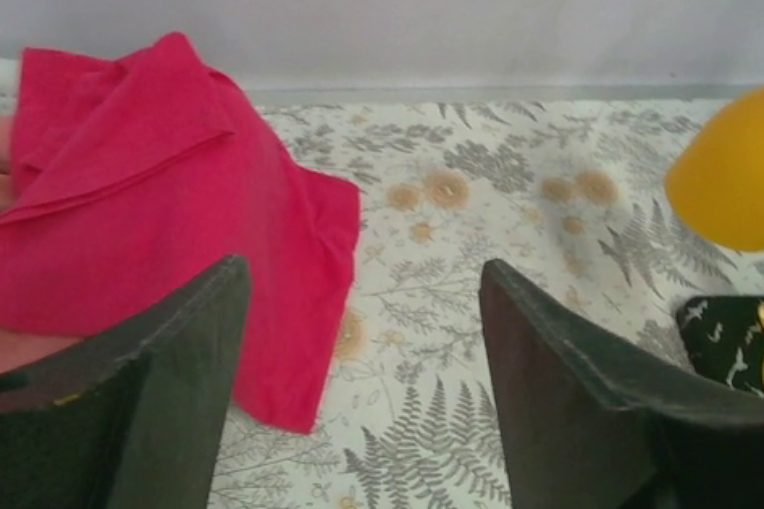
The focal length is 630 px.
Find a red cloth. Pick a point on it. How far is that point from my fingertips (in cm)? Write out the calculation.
Where the fingertips would meet: pixel (356, 271), depth ~ 14.9 cm
Red cloth: pixel (151, 175), depth ~ 39.7 cm
Forward = object depth - fingertip depth = 39.7 - 14.9 = 24.8 cm
Right of the fingertips ~ -13.6 cm
Down from the fingertips ~ -3.0 cm
Straight-line distance = sqrt(forward**2 + right**2 + down**2) = sqrt(24.8**2 + (-13.6)**2 + (-3.0)**2) = 28.4 cm
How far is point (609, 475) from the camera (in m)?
0.076
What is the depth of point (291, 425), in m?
0.414
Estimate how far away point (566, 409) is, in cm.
9.3
